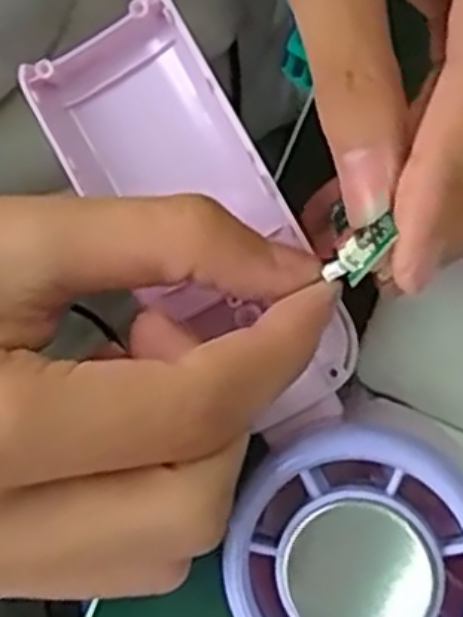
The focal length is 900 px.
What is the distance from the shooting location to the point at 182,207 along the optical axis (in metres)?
0.190

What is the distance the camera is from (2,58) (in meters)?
0.317

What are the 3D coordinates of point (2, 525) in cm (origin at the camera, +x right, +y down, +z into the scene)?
(-4.1, 3.8, 16.4)

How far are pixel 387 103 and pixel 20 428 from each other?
0.338 ft

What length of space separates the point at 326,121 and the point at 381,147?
17 millimetres

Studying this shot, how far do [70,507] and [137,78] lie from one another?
0.109 m

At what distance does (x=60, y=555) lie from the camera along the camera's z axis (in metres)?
0.170

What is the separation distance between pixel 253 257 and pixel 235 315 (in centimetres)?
3.0

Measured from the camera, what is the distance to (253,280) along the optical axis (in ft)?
0.626

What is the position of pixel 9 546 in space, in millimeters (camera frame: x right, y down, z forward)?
(-40, 43, 166)

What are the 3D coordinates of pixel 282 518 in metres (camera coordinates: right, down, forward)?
(0.011, 0.044, 0.196)

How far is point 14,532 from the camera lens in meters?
0.165

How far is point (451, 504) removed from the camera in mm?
183

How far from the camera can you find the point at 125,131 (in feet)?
0.738

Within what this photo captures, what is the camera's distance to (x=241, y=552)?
0.192 meters

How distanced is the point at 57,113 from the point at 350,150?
0.078m

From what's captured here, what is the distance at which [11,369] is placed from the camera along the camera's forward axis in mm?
161
